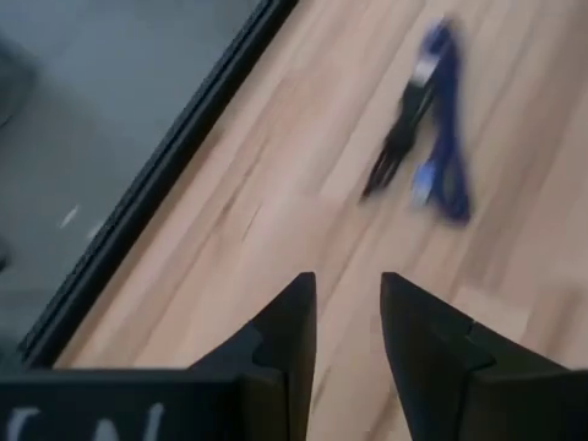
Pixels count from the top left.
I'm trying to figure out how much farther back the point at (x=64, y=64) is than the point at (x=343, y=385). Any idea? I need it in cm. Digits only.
194.9

